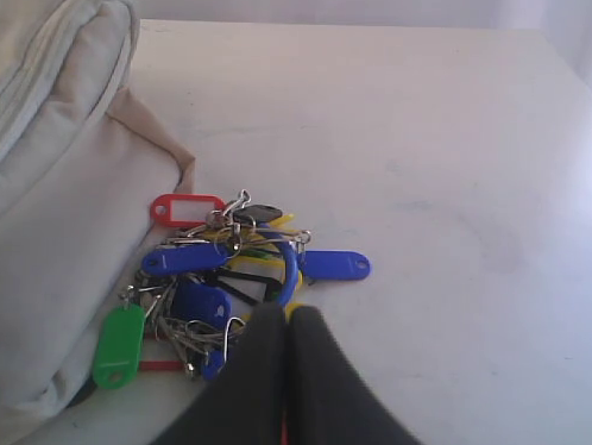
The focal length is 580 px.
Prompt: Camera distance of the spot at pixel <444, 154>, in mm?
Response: Roughly 479 millimeters.

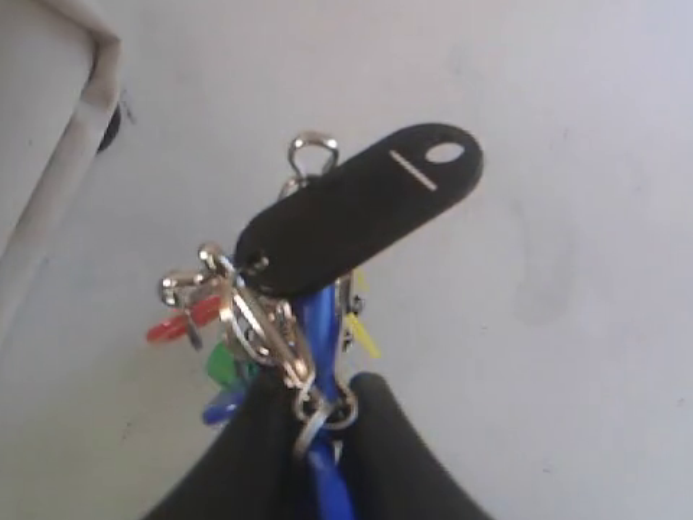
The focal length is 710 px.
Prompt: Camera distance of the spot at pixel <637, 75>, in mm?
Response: Roughly 352 millimeters.

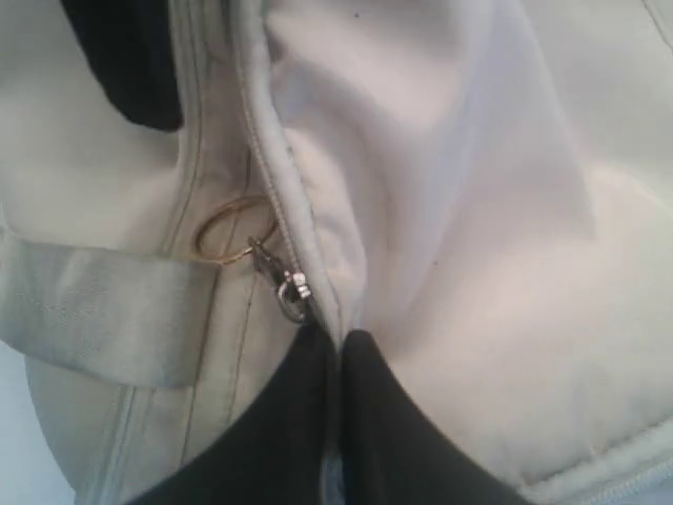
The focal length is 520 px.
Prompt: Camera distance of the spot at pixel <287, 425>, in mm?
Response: Roughly 78 millimeters.

